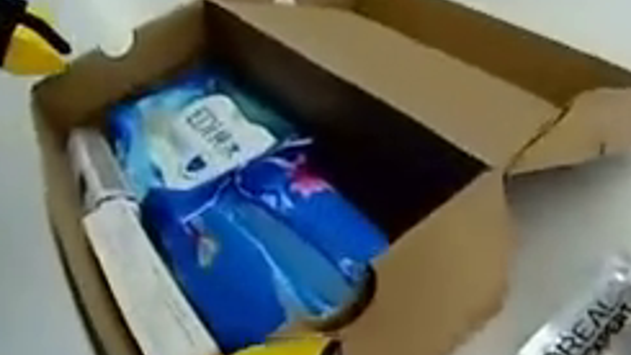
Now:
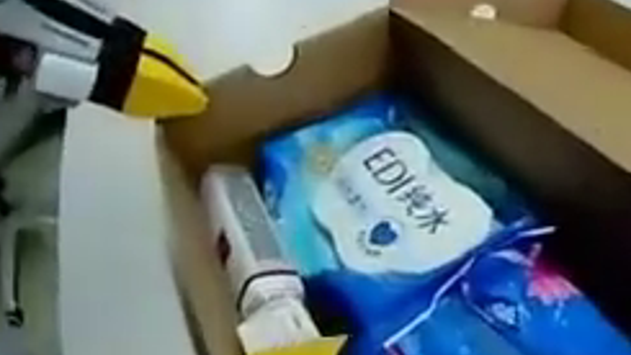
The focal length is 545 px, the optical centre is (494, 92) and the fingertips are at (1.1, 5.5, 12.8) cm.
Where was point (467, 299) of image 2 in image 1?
[240, 189]
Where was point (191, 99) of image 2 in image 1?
[54, 61]
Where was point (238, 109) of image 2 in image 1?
[92, 83]
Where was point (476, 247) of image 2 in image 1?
[253, 157]
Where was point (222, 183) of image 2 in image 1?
[82, 140]
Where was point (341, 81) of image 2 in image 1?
[170, 58]
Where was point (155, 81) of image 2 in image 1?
[27, 43]
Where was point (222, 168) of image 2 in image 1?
[82, 130]
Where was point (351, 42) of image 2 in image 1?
[176, 27]
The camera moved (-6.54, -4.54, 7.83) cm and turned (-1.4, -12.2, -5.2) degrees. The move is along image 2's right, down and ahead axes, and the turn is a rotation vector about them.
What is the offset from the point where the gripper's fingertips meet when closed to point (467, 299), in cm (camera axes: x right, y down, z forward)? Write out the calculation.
In image 1: (240, 189)
Lens distortion: large, but it mostly cancels out here
Corrected for the turn = (240, 189) rotated by (1.4, 12.2, 5.2) degrees = (364, 152)
Parallax in y = 152 - 299 = -147 px
Pixels from centre = 152 - 92 = 60 px
Depth = (focal length * move down - pixels from centre * move ahead) / parallax = (545 * (-4.54) - 60 * 7.83) / (-147) = (-2474.3 - 469.8) / (-147) = -2944.1 / (-147) = 20.0 cm
Right of the camera ≈ -1.0 cm
Down from the camera ≈ 8.0 cm
From the fingertips = (right, down, depth) - fingertips = (-1.0, 8.0, 20.0) - (1.1, 5.5, 12.8) = (-2.1, 2.5, 7.2) cm
Is that point where the fingertips would close? no
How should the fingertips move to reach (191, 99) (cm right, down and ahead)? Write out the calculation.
In image 1: (54, 61)
Lens distortion: too large to triangulate
Estimated depth ≈ 25.1 cm
Right of the camera ≈ -15.6 cm
Down from the camera ≈ 0.3 cm
From the fingertips = (right, down, depth) - fingertips = (-15.6, 0.3, 25.1) - (1.1, 5.5, 12.8) = (-16.7, -5.2, 12.3) cm
Is that point where the fingertips would close? no
